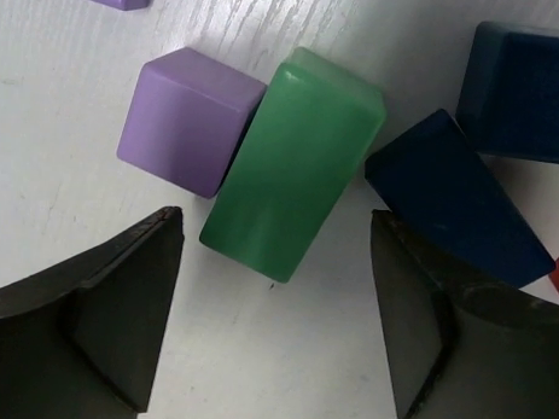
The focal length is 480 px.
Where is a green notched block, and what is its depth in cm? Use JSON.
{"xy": [318, 120], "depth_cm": 12.0}
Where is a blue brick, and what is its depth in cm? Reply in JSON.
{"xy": [543, 89], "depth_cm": 11.0}
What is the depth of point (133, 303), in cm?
10.5
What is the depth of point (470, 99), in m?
0.129
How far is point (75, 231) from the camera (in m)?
0.179
